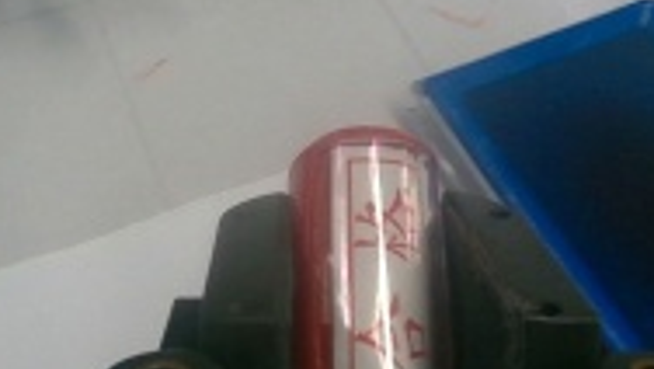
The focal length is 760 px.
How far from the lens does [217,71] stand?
24.5 cm

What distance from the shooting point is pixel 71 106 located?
0.773ft

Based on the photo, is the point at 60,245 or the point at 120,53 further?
the point at 120,53

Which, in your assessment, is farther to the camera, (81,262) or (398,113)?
(398,113)

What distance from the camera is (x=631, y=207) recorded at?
20.0 cm

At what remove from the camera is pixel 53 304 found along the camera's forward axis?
19.7 cm

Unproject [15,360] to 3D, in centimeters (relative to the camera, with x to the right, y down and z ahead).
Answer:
(-8.0, 4.5, 18.8)

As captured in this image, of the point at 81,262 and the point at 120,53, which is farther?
the point at 120,53

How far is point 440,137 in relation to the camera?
0.225 meters

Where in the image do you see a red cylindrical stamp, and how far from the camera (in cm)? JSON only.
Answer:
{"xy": [370, 297], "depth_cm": 8.5}

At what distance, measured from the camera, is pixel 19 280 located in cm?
20.1

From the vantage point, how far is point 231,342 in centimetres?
7.1

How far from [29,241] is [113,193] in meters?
0.027

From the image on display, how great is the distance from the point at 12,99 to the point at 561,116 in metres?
0.167

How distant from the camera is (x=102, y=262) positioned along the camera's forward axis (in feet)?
0.669

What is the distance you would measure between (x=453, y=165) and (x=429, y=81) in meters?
0.025

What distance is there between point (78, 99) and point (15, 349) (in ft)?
0.276

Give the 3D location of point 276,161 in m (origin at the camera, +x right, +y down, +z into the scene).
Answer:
(-0.015, -0.007, 0.225)
